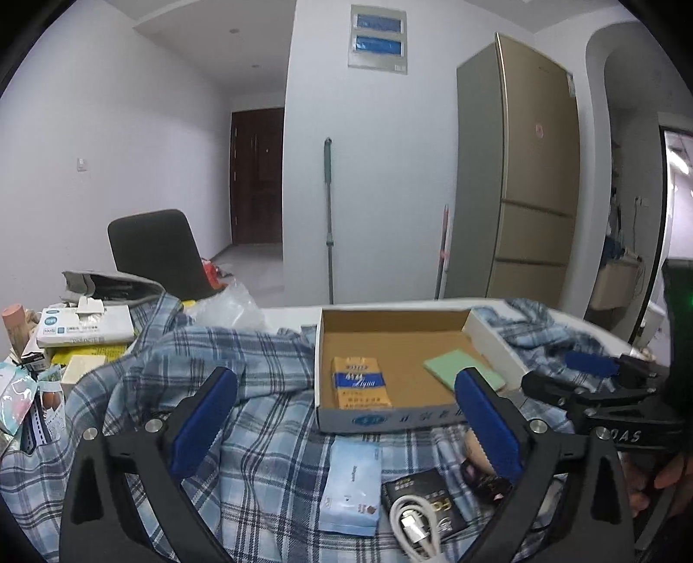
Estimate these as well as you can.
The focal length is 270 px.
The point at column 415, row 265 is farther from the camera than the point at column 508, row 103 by 763 mm.
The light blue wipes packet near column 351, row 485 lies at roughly 153 mm from the camera.
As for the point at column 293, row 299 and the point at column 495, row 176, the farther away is the point at column 293, row 299.
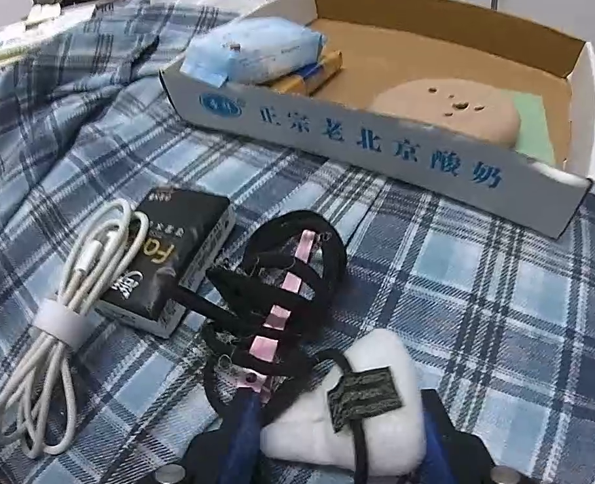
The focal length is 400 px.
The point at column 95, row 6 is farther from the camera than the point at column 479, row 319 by 296 mm.
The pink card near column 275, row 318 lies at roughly 131 mm from the camera.
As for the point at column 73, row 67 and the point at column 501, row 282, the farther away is the point at column 73, row 67.
